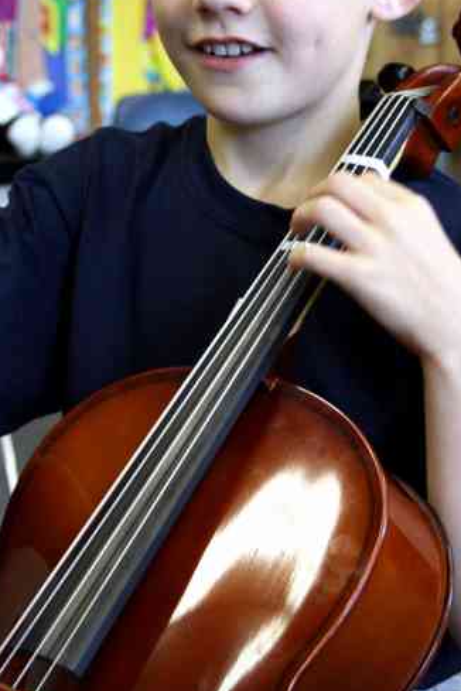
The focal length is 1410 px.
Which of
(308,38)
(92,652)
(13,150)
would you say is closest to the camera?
(92,652)

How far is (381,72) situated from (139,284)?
0.69 ft

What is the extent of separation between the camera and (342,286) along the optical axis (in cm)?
71

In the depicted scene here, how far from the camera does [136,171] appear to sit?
0.94m

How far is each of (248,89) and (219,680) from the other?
34 cm

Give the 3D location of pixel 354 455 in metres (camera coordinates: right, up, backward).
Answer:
(0.06, -0.06, -0.71)

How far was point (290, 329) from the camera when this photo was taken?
0.76 m

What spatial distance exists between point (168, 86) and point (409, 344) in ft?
10.9

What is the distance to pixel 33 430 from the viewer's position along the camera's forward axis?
3.26m

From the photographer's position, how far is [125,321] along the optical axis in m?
0.91

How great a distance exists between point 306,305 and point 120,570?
181mm

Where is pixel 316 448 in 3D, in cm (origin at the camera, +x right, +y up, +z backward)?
(4, -5, -72)

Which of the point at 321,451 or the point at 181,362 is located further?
the point at 181,362

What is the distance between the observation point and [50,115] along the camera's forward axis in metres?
3.46

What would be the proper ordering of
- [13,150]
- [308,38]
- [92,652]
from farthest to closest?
1. [13,150]
2. [308,38]
3. [92,652]

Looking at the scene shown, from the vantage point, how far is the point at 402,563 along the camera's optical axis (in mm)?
700

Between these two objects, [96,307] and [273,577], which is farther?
[96,307]

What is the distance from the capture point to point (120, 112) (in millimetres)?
2148

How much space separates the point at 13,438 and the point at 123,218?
2298 mm

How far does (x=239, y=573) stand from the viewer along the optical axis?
0.69 metres

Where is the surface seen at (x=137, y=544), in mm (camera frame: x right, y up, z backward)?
(-45, -97, -692)

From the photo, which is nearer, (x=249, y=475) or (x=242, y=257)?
(x=249, y=475)

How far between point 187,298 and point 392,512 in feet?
0.82
